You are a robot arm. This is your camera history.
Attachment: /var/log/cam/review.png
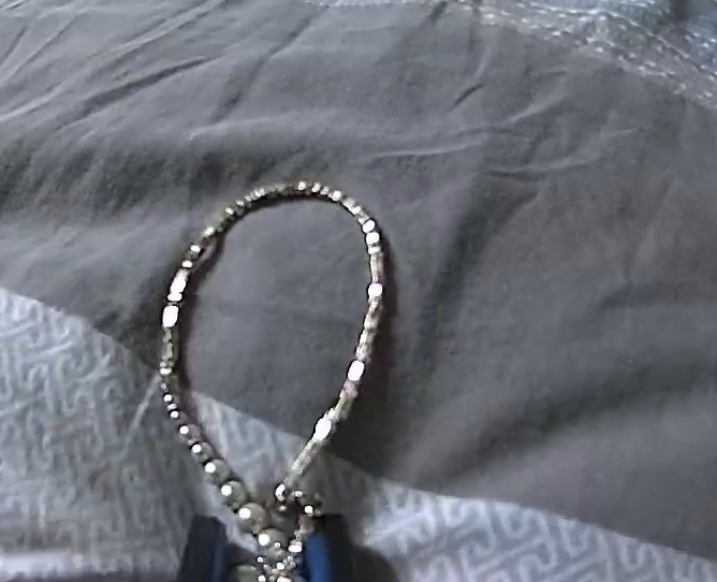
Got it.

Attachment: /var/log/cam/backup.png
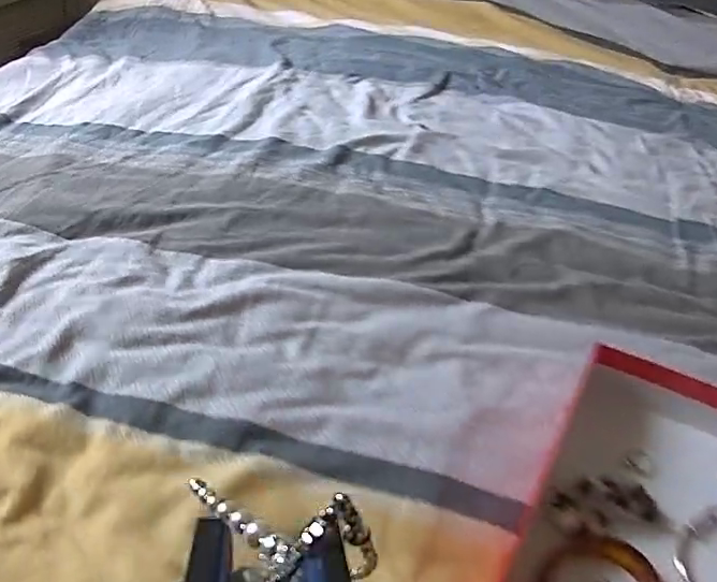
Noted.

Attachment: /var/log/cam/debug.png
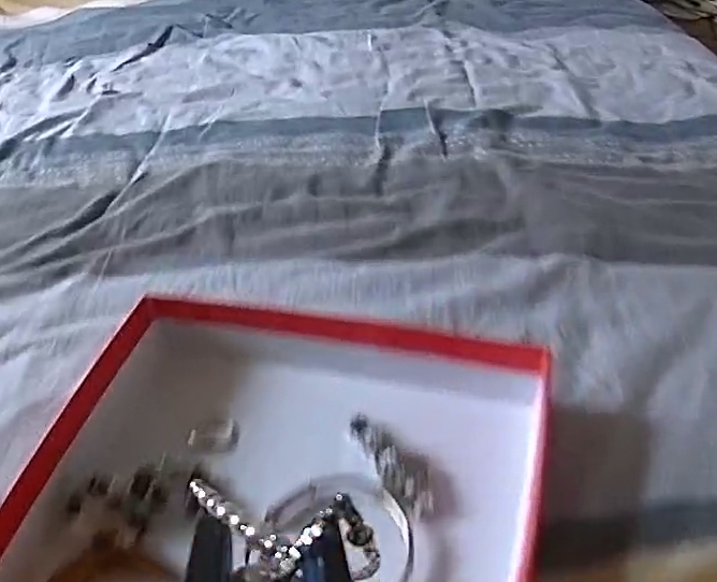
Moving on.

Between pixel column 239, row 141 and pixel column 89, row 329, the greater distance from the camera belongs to pixel column 239, row 141.
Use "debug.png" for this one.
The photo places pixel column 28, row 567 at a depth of 0.238 m.
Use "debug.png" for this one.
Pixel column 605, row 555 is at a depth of 0.240 m.
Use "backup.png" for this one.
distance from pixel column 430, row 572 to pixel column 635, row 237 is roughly 0.458 m
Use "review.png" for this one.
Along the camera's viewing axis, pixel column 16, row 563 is 0.094 m out.
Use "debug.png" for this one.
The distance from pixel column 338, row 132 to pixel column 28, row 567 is 0.450 m.
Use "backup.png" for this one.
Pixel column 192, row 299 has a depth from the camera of 0.498 m.
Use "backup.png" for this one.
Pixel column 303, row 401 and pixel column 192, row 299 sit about 0.140 m from each other.
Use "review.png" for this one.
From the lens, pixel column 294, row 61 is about 0.191 m away.
